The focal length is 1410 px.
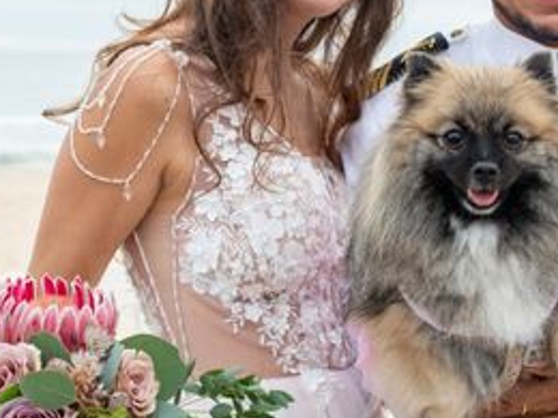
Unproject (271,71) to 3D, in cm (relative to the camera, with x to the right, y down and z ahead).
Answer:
(-1, -20, 202)

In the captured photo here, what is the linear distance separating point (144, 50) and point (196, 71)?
3.0 inches

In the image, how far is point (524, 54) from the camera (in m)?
1.92

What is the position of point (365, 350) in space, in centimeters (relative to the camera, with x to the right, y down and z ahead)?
(12, 19, 188)

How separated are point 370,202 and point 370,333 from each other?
174 millimetres

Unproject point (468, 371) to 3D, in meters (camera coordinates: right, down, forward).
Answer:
(0.24, 0.21, 1.80)

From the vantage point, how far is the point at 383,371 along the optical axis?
5.96 ft

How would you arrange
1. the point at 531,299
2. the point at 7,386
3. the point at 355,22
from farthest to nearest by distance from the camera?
the point at 355,22
the point at 531,299
the point at 7,386

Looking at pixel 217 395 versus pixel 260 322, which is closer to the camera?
pixel 217 395

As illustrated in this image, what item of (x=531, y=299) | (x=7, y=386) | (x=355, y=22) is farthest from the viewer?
(x=355, y=22)

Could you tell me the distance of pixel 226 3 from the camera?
78.7 inches

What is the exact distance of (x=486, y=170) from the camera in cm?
173

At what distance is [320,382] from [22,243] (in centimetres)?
1468

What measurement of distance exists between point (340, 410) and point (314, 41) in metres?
0.60

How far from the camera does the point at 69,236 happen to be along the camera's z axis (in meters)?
1.88

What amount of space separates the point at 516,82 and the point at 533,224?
0.18 meters

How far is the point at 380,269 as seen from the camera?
6.05 ft

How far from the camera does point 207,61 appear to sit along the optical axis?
200cm

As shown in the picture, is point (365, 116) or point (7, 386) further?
point (365, 116)

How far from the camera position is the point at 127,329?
8.74 ft

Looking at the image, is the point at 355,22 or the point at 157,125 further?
the point at 355,22

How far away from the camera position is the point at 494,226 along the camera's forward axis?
1808 millimetres

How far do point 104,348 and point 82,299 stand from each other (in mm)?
75
